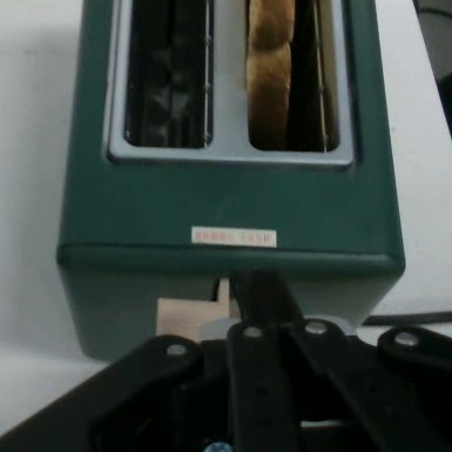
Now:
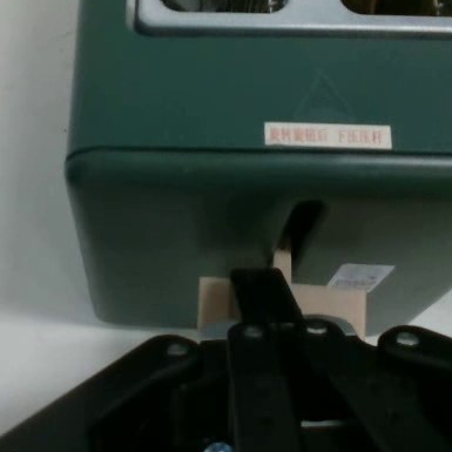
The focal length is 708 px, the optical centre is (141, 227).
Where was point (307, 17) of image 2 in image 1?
[224, 152]
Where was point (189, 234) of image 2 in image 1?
[145, 298]
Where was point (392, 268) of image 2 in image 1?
hidden
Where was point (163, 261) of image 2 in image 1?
[129, 315]
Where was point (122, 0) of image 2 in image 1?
[99, 136]
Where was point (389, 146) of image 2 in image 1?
[274, 244]
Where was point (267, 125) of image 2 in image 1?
[193, 228]
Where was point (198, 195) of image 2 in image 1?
[148, 275]
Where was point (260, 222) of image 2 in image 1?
[193, 292]
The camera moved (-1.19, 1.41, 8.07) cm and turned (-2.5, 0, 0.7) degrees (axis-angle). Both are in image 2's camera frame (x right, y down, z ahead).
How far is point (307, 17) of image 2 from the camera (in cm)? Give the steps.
Match in image 1: (224, 152)
Lens distortion: small
Without the rotation = (224, 152) rotated by (2.5, 0, -0.7) degrees = (223, 120)
Shift in y = 120 − 17 = 103 px
Pixels from centre = 120 − 227 = -107 px
Depth = (focal length × move down − pixels from centre × move ahead) / shift = (708 × 1.41 − (-107) × 8.07) / 103 = (998.28 − (-863.49)) / 103 = 1861.77 / 103 = 18.1 cm
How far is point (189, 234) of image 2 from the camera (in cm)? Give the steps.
Match in image 1: (145, 298)
Lens distortion: small
Without the rotation = (145, 298) rotated by (2.5, 0, -0.7) degrees = (146, 267)
Shift in x = 146 − 189 = -43 px
Pixels from centre = 146 − 141 = 5 px
Depth = (focal length × move right − pixels from centre × move ahead) / shift = (708 × (-1.19) − 5 × 8.07) / (-43) = (-842.52 − 40.35) / (-43) = -882.87 / (-43) = 20.5 cm
